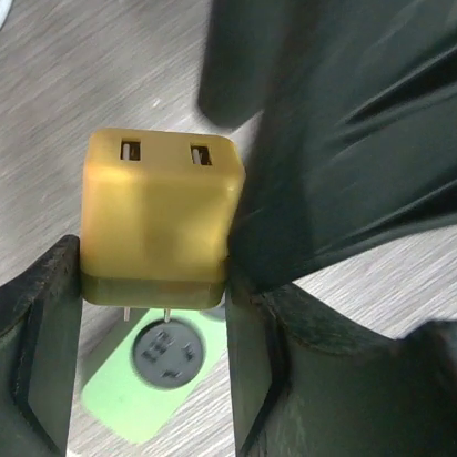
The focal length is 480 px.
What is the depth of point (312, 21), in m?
0.060
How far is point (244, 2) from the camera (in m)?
0.121
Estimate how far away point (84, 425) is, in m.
0.267
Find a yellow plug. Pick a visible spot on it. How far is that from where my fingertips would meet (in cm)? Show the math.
Where the fingertips would meet: pixel (150, 251), depth ~ 14.9 cm
Yellow plug: pixel (163, 176), depth ~ 11.2 cm
Forward = object depth - fingertip depth = 11.2 - 14.9 = -3.7 cm
Right of the fingertips ~ 0.4 cm
Down from the fingertips ~ -2.2 cm
Distance = sqrt(forward**2 + right**2 + down**2) = sqrt((-3.7)**2 + 0.4**2 + (-2.2)**2) = 4.3 cm
